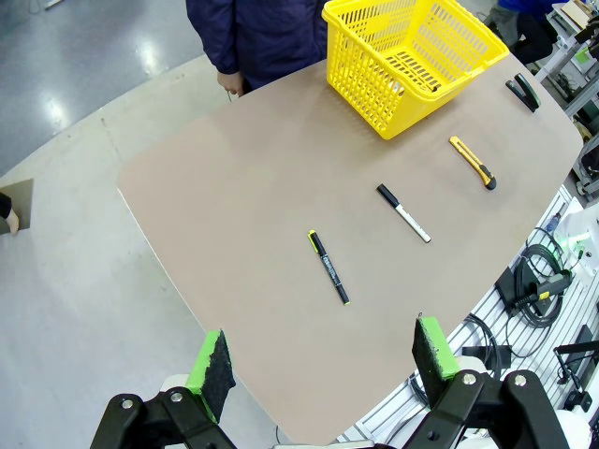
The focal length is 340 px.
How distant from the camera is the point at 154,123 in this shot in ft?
5.231

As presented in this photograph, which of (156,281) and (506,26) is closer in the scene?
(156,281)

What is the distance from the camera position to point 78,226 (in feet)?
4.444

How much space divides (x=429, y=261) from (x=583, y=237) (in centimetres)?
64.0

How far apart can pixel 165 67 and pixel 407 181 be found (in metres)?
1.712

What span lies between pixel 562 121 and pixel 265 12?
93.8cm

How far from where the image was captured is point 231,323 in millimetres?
500

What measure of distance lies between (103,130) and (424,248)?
167.4 cm

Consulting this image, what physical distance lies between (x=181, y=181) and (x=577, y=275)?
1118 mm

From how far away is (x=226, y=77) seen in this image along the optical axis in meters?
0.839

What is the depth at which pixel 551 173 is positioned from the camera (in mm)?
709

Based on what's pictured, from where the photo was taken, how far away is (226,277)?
0.521 meters

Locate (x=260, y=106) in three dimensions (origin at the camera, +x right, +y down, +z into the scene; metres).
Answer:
(-0.073, -0.239, 0.632)

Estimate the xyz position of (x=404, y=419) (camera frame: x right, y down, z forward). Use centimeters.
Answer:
(22.2, 39.9, 60.6)

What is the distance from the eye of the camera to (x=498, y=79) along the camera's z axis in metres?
0.794

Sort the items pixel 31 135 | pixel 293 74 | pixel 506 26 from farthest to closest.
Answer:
pixel 506 26, pixel 31 135, pixel 293 74

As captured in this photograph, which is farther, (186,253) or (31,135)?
(31,135)

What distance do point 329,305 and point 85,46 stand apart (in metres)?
2.353

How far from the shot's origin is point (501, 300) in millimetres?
727

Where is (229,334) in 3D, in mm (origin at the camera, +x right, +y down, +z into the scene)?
(-104, 162, 494)

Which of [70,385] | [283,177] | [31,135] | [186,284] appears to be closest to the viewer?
[186,284]

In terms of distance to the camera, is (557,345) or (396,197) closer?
(396,197)

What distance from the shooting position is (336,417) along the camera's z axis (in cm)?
47.1
